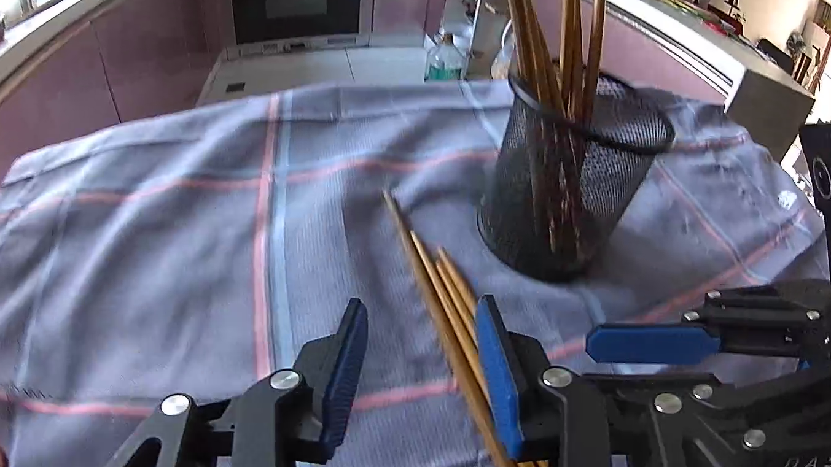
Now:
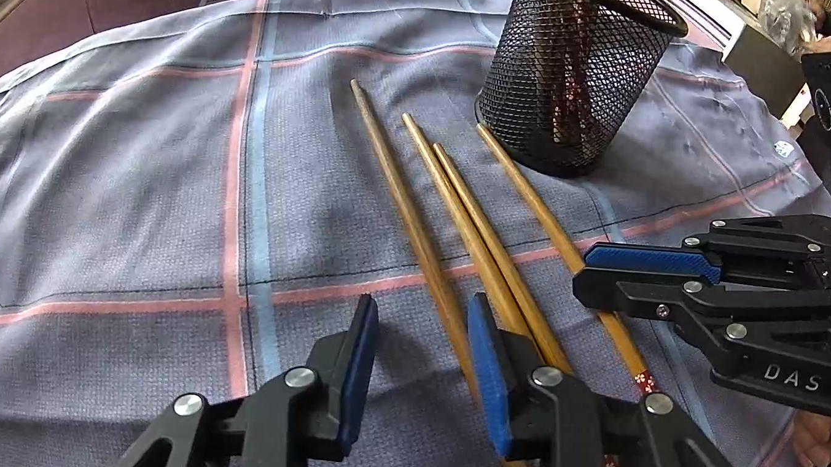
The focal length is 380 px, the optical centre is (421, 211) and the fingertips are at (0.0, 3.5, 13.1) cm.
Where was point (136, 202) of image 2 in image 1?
[173, 316]
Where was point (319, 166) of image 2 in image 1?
[336, 287]
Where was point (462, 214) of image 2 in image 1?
[464, 330]
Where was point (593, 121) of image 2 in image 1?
[587, 228]
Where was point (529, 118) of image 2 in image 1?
[526, 231]
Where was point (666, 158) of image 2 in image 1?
[663, 244]
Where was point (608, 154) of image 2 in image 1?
[604, 251]
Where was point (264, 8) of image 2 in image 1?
[277, 114]
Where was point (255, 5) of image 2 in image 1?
[268, 110]
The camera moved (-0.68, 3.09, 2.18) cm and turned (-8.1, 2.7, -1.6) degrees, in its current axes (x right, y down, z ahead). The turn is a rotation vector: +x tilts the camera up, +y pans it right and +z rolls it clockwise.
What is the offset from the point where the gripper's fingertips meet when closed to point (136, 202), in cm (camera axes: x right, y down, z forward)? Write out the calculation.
Same point in image 1: (173, 316)
Lens distortion: too large to triangulate
Depth by eye ≈ 13.2 cm
Right of the camera ≈ -12.6 cm
Down from the camera ≈ -0.4 cm
Offset = (right, down, depth) - fingertips = (-12.6, -0.4, 13.2) - (0.0, 3.5, 13.1) = (-12.6, -3.9, 0.1) cm
Between the fingers? no
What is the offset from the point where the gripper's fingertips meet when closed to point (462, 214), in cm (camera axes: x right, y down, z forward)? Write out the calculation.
Same point in image 1: (464, 330)
Lens distortion: too large to triangulate
Depth by eye ≈ 15.6 cm
Right of the camera = (x - centre x) · depth / focal length = (462 - 421) · 15.6 / 380 = 1.7 cm
Down from the camera = (y - centre y) · depth / focal length = (214 - 211) · 15.6 / 380 = 0.1 cm
Offset = (right, down, depth) - fingertips = (1.7, 0.1, 15.6) - (0.0, 3.5, 13.1) = (1.7, -3.4, 2.5) cm
Between the fingers? no
